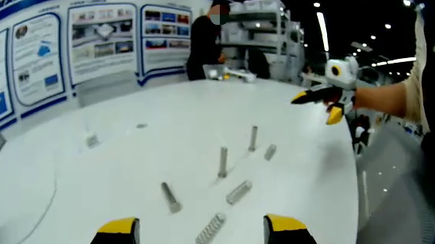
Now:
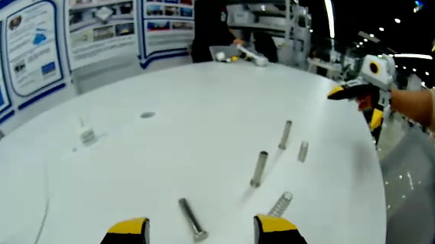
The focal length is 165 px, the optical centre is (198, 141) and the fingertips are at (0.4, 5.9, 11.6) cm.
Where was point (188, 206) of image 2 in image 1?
[168, 188]
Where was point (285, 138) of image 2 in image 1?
[253, 141]
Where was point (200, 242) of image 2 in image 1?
[176, 212]
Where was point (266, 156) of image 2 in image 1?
[226, 152]
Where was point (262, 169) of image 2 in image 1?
[224, 163]
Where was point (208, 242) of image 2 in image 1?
[181, 213]
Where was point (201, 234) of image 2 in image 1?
[176, 206]
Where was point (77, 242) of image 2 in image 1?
[76, 226]
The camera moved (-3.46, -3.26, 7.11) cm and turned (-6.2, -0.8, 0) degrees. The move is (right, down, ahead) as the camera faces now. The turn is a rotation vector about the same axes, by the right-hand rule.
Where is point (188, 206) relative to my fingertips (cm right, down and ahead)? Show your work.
Same point in image 1: (168, 188)
Lens distortion: small
Corrected for the turn = (168, 188) rotated by (6.2, 0.8, 0) degrees = (171, 169)
Shift in y = 169 - 206 = -37 px
Pixels from centre = 169 - 141 = 28 px
Depth = (focal length * move down - pixels from centre * move ahead) / shift = (165 * (-3.26) - 28 * 7.11) / (-37) = (-537.9 - 199.08) / (-37) = -736.98 / (-37) = 19.9 cm
Right of the camera ≈ -1.3 cm
Down from the camera ≈ 8.2 cm
From the fingertips = (right, down, depth) - fingertips = (-1.3, 8.2, 19.9) - (0.4, 5.9, 11.6) = (-1.7, 2.3, 8.3) cm
If I closed now, would that point be between the fingertips? no
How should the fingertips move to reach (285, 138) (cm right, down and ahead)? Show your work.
Same point in image 1: (253, 141)
Lens distortion: too large to triangulate
Depth by eye ≈ 27.9 cm
Right of the camera ≈ 16.3 cm
Down from the camera ≈ -0.6 cm
From the fingertips = (right, down, depth) - fingertips = (16.3, -0.6, 27.9) - (0.4, 5.9, 11.6) = (15.9, -6.5, 16.3) cm
If I closed now, would that point be between the fingertips? no
